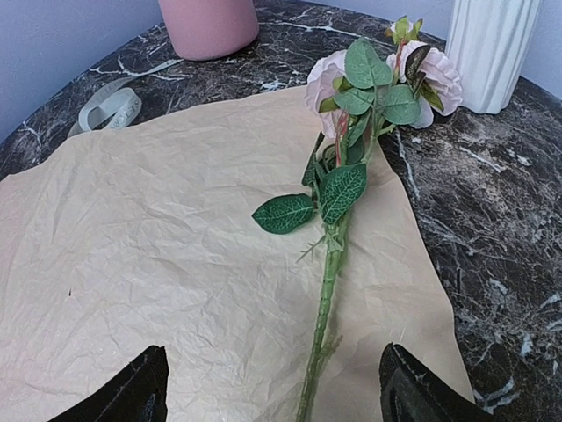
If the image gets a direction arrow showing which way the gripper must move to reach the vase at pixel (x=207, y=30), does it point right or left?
left
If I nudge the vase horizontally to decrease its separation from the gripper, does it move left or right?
right
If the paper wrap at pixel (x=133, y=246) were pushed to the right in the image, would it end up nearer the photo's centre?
yes
